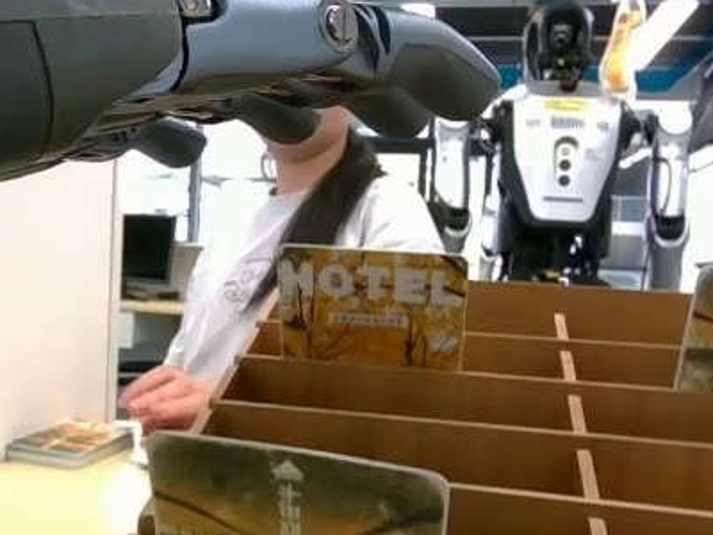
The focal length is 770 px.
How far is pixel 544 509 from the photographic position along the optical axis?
17.2cm

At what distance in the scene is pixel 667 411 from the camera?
0.213m

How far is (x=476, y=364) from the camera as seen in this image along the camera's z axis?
24.0cm

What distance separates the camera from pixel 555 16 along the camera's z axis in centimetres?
210.7
